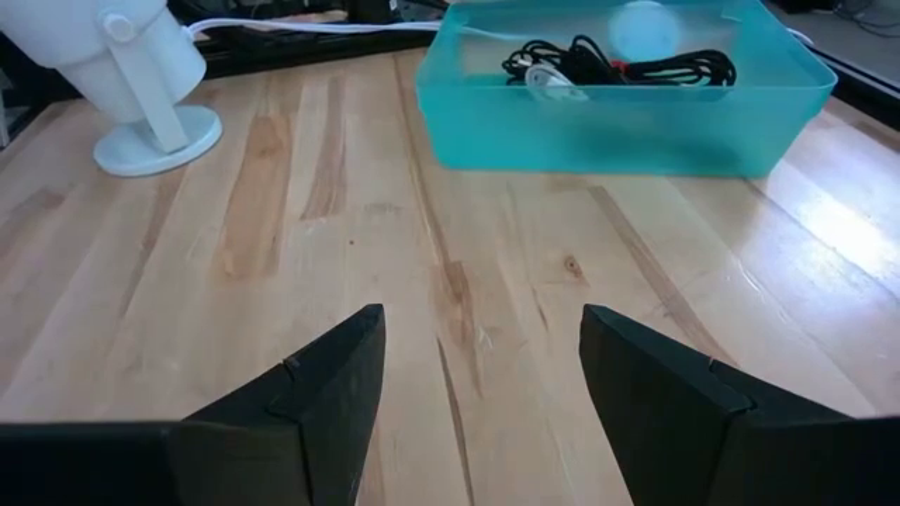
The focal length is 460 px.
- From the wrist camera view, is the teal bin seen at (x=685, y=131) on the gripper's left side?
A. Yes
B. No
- B. No
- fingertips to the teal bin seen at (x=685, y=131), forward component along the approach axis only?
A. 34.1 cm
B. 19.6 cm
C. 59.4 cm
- B. 19.6 cm
